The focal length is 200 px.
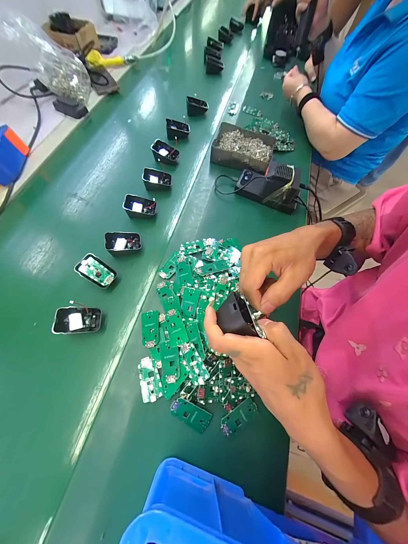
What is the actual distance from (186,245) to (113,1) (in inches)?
51.36

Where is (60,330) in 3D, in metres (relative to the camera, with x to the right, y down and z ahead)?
(-0.237, 0.096, 0.335)

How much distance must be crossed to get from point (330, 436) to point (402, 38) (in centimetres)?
77.1

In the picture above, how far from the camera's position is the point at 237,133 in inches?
22.19

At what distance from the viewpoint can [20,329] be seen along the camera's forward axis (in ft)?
1.40

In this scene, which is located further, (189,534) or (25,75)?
(25,75)

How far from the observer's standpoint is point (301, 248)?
0.765 feet

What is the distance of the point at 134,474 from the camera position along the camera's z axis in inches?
11.37

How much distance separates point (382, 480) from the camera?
201 millimetres

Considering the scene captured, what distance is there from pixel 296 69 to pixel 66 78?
28.53 inches

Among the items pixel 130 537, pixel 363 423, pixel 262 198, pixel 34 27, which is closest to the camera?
pixel 130 537

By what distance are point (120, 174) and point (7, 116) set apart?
518mm

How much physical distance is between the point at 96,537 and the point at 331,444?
12.63 inches

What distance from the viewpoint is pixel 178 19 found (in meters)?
1.16

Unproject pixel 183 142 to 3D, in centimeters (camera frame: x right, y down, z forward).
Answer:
(-6.1, -37.9, 59.1)

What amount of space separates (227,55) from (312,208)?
85.4 centimetres

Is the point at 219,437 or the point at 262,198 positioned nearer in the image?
the point at 219,437

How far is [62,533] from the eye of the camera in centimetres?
25.4

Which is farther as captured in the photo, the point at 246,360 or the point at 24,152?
the point at 24,152

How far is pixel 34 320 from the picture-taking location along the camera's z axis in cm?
44.2

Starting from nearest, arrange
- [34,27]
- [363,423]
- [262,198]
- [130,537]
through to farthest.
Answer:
[130,537]
[363,423]
[262,198]
[34,27]

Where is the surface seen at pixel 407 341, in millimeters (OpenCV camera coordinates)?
(226, 77, 225)

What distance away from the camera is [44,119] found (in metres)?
0.62
